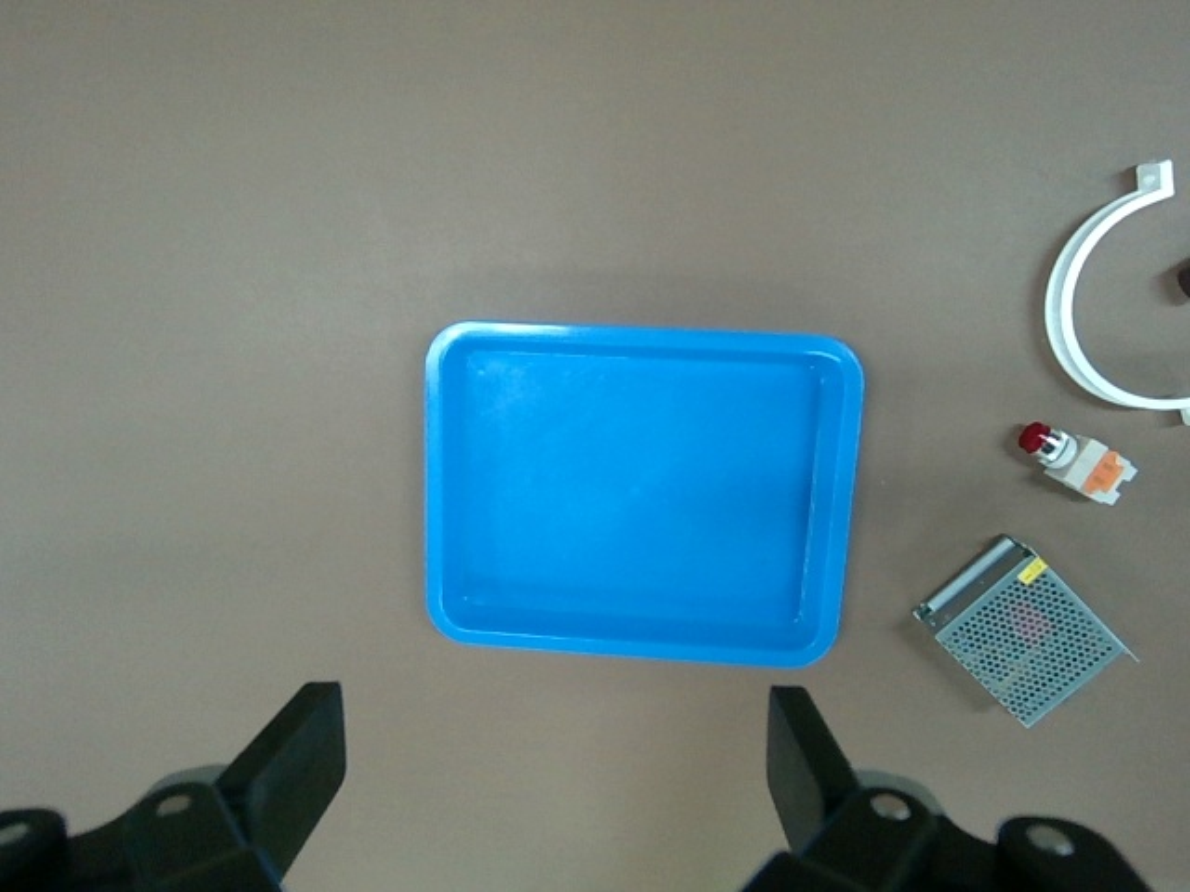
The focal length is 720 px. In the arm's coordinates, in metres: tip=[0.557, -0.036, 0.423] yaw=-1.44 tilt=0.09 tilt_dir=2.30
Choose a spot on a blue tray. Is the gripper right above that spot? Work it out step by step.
Blue tray: pixel (638, 487)
Going straight down, the gripper lands at: (625, 458)
Offset right in the image ≈ 0.010 m
Offset up in the image ≈ -0.024 m
Image right, in the arm's axes = (cos(yaw), sin(yaw)) = (cos(-1.44), sin(-1.44)) = (0.130, -0.991)
Image up, in the arm's axes = (-sin(yaw), cos(yaw)) = (0.991, 0.130)
Move = offset right × image right + offset up × image up = 0.010 × (0.130, -0.991) + (-0.024) × (0.991, 0.130) = (-0.022, -0.013) m
Goal = tip + move = (0.557, -0.036) + (-0.022, -0.013) = (0.535, -0.049) m
Distance to move = √((-0.022)² + (-0.013)²) = 0.026 m
Lined up (within 0.02 m)? 0.026 ≥ 0.02, so no
